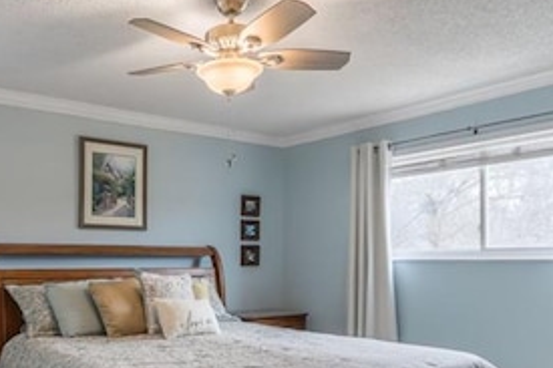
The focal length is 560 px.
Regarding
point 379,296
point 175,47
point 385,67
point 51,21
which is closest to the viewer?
point 51,21

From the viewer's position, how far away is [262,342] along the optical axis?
11.0 feet

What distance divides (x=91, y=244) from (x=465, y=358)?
2718mm

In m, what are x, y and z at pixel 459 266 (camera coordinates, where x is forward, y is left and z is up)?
(4.70, -1.33, -0.66)

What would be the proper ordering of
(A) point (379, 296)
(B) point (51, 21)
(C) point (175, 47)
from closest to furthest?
(B) point (51, 21) → (C) point (175, 47) → (A) point (379, 296)

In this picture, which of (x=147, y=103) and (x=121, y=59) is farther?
(x=147, y=103)

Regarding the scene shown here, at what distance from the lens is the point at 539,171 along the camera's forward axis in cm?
449

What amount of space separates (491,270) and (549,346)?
0.63 m

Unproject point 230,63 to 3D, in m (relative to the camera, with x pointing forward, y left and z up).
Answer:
(2.60, 0.23, 0.53)

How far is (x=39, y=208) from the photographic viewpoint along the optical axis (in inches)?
158

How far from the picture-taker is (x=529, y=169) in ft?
14.9

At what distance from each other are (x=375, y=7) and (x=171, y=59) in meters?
1.20

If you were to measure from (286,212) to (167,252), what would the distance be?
1.63 m

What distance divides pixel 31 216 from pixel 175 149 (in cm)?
152

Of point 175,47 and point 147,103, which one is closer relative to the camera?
point 175,47

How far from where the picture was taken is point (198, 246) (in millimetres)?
5058

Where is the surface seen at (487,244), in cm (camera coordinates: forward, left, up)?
(463, -149, -48)

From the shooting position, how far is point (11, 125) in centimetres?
393

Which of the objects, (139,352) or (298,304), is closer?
(139,352)

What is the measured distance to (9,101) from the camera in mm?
3914

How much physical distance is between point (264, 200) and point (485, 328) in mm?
2263

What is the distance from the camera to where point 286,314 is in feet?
16.9

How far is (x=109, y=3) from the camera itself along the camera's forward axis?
2693 mm
